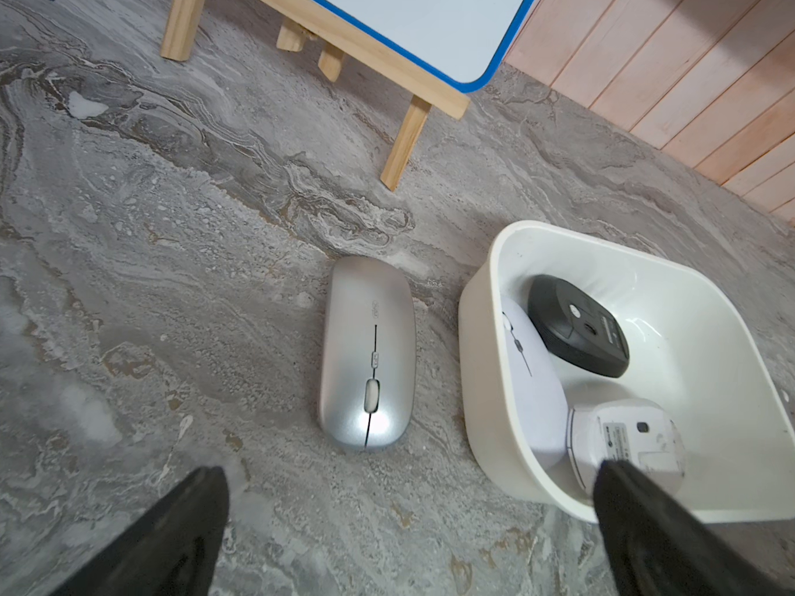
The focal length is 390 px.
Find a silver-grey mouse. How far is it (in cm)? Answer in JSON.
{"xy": [369, 364], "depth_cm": 21.7}
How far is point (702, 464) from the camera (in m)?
0.292
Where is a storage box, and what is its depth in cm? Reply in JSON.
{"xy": [698, 369], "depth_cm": 32.5}
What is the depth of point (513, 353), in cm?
25.7
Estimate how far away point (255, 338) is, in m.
0.222
